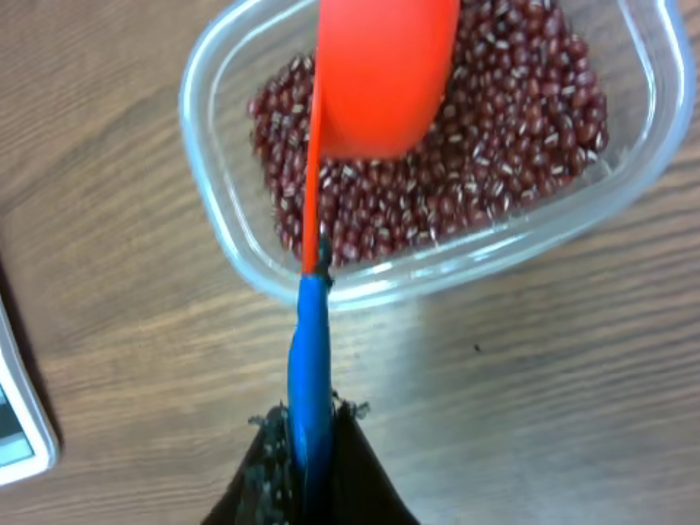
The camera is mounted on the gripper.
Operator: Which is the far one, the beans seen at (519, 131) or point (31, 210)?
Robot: Point (31, 210)
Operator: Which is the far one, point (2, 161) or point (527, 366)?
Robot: Point (2, 161)
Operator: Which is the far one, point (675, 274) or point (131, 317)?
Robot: Point (131, 317)
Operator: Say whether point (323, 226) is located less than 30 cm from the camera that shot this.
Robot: Yes
